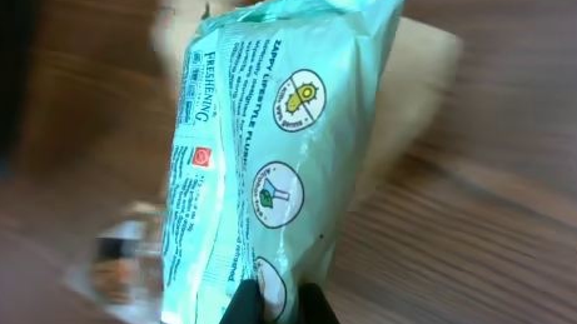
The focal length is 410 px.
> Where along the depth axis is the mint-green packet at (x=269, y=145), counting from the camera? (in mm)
89
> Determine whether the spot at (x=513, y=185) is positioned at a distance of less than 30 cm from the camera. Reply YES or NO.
YES.
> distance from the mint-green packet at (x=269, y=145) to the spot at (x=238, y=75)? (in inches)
0.8
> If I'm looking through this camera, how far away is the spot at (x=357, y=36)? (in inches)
3.4
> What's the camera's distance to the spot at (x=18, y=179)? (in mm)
373
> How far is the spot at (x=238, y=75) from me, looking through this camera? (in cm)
9.8
